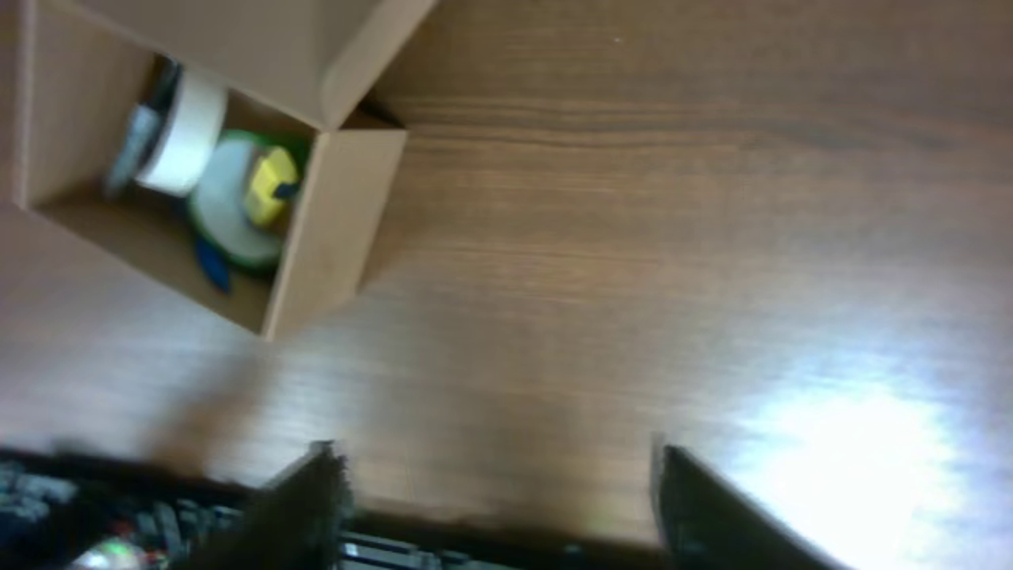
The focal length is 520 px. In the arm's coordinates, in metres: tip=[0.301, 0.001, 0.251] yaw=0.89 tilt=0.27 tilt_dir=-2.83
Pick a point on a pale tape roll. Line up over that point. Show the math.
Pale tape roll: at (170, 173)
Where the gripper would land: (594, 231)
Offset right in the image ~ -0.249 m
Offset up in the image ~ 0.038 m
Image right, in the arm's axes = (cos(yaw), sin(yaw)) = (cos(0.89), sin(0.89)) = (0.629, 0.777)
Image up, in the arm's axes = (-sin(yaw), cos(yaw)) = (-0.777, 0.629)
Move = offset right * image right + offset up * image up = -0.249 * (0.629, 0.777) + 0.038 * (-0.777, 0.629) = (-0.186, -0.170) m
New position = tip + move = (0.301, 0.001) + (-0.186, -0.170) = (0.115, -0.169) m
Length of the move = sqrt((-0.186)**2 + (-0.170)**2) = 0.252 m
Lined up to begin with (within 0.02 m)? 0.252 >= 0.02, so no
